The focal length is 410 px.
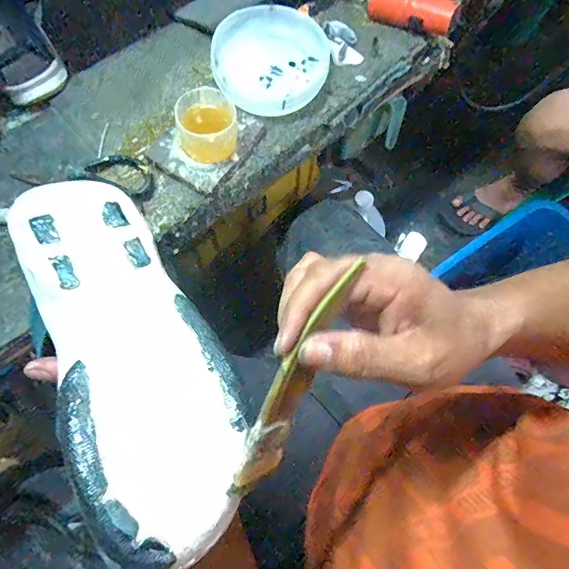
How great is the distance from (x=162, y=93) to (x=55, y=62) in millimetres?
145

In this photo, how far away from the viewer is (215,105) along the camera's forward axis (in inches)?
18.95

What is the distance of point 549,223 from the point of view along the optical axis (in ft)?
2.633

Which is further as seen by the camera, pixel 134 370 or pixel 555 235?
pixel 555 235

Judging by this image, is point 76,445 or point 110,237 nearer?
point 76,445

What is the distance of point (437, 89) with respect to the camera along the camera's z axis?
76.1 cm

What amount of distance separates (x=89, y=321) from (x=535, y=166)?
0.863 m

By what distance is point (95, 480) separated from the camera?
21.6cm

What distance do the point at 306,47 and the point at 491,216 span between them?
2.584 feet

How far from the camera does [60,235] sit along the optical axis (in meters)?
0.290

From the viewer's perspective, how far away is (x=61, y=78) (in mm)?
546

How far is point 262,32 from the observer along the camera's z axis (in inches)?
21.07

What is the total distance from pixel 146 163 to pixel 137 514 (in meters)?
0.392

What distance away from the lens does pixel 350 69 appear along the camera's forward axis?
559 mm

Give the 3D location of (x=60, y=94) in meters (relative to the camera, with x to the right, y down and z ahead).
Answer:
(-0.298, -0.252, 0.546)

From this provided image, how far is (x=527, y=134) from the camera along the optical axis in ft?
2.446

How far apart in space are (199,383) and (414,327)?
0.138 metres

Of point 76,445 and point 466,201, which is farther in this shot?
point 466,201

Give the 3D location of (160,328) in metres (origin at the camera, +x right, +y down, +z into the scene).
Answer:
(-0.084, 0.030, 0.279)

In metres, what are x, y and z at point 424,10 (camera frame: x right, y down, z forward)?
(0.191, -0.375, 0.561)

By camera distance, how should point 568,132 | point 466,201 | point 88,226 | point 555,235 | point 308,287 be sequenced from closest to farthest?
point 308,287, point 88,226, point 568,132, point 555,235, point 466,201

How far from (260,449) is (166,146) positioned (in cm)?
39.4

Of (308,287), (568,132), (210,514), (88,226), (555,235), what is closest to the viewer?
(308,287)
